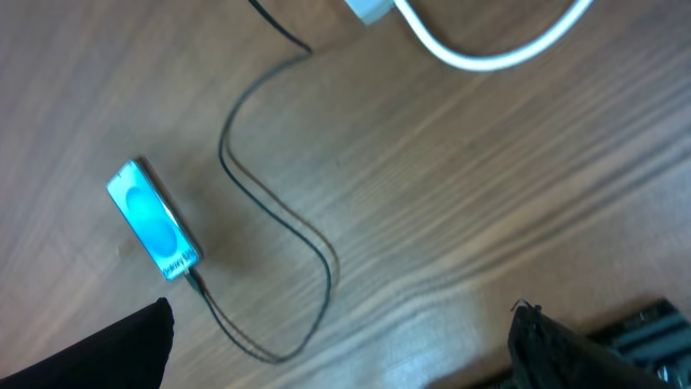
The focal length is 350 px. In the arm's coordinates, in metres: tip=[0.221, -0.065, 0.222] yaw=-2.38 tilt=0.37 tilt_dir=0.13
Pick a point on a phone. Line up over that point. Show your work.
Phone: pixel (135, 188)
Spot straight below the gripper: (421, 179)
Offset right in the image ~ -0.335 m
Offset up in the image ~ -0.028 m
Image right, in the arm's axes = (cos(yaw), sin(yaw)) = (cos(-2.38), sin(-2.38)) = (-0.724, -0.690)
Image up, in the arm's axes = (-sin(yaw), cos(yaw)) = (0.690, -0.724)
Move = offset right * image right + offset up * image up = -0.335 * (-0.724, -0.690) + (-0.028) * (0.690, -0.724) = (0.223, 0.251) m
Target = tip + move = (0.221, -0.065) + (0.223, 0.251) = (0.444, 0.186) m
Length of the move = sqrt(0.223**2 + 0.251**2) = 0.336 m
Lined up before moving (within 0.02 m)? 0.336 >= 0.02, so no
